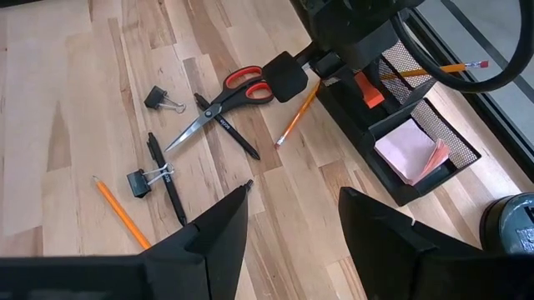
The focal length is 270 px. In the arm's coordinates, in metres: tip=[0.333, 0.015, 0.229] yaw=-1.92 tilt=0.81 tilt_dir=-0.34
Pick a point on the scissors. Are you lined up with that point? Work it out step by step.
Scissors: pixel (236, 96)
Spot straight below the gripper: (284, 253)
Error right in the image ≈ -0.067 m
Error up in the image ≈ 0.216 m
Image right, in the arm's axes = (cos(yaw), sin(yaw)) = (cos(-1.92), sin(-1.92)) = (-0.342, -0.940)
Image up, in the arm's axes = (-sin(yaw), cos(yaw)) = (0.940, -0.342)
Move = error right * image right + error up * image up = -0.067 * (-0.342, -0.940) + 0.216 * (0.940, -0.342) = (0.226, -0.011) m
New position = tip + move = (0.333, 0.015) + (0.226, -0.011) = (0.559, 0.004) m
Distance to move = sqrt(0.226^2 + (-0.011)^2) = 0.226 m
Lined up (within 0.02 m)? 0.226 >= 0.02, so no
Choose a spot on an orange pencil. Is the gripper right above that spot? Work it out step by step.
Orange pencil: pixel (130, 225)
Spot straight below the gripper: (284, 253)
Error right in the image ≈ -0.187 m
Error up in the image ≈ 0.031 m
Image right, in the arm's axes = (cos(yaw), sin(yaw)) = (cos(-1.92), sin(-1.92)) = (-0.342, -0.940)
Image up, in the arm's axes = (-sin(yaw), cos(yaw)) = (0.940, -0.342)
Move = error right * image right + error up * image up = -0.187 * (-0.342, -0.940) + 0.031 * (0.940, -0.342) = (0.093, 0.165) m
New position = tip + move = (0.333, 0.015) + (0.093, 0.165) = (0.426, 0.180) m
Distance to move = sqrt(0.093^2 + 0.165^2) = 0.189 m
Lined up (within 0.02 m)? 0.189 >= 0.02, so no
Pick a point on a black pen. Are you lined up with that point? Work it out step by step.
Black pen: pixel (203, 103)
Spot straight below the gripper: (284, 253)
Error right in the image ≈ -0.116 m
Error up in the image ≈ 0.205 m
Image right, in the arm's axes = (cos(yaw), sin(yaw)) = (cos(-1.92), sin(-1.92)) = (-0.342, -0.940)
Image up, in the arm's axes = (-sin(yaw), cos(yaw)) = (0.940, -0.342)
Move = error right * image right + error up * image up = -0.116 * (-0.342, -0.940) + 0.205 * (0.940, -0.342) = (0.232, 0.039) m
New position = tip + move = (0.333, 0.015) + (0.232, 0.039) = (0.565, 0.054) m
Distance to move = sqrt(0.232^2 + 0.039^2) = 0.235 m
Lined up (within 0.02 m)? 0.235 >= 0.02, so no
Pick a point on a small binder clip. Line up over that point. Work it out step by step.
Small binder clip: pixel (139, 183)
Spot straight below the gripper: (284, 253)
Error right in the image ≈ -0.181 m
Error up in the image ≈ 0.081 m
Image right, in the arm's axes = (cos(yaw), sin(yaw)) = (cos(-1.92), sin(-1.92)) = (-0.342, -0.940)
Image up, in the arm's axes = (-sin(yaw), cos(yaw)) = (0.940, -0.342)
Move = error right * image right + error up * image up = -0.181 * (-0.342, -0.940) + 0.081 * (0.940, -0.342) = (0.138, 0.142) m
New position = tip + move = (0.333, 0.015) + (0.138, 0.142) = (0.471, 0.157) m
Distance to move = sqrt(0.138^2 + 0.142^2) = 0.198 m
Lined up before moving (within 0.02 m)? 0.198 >= 0.02, so no
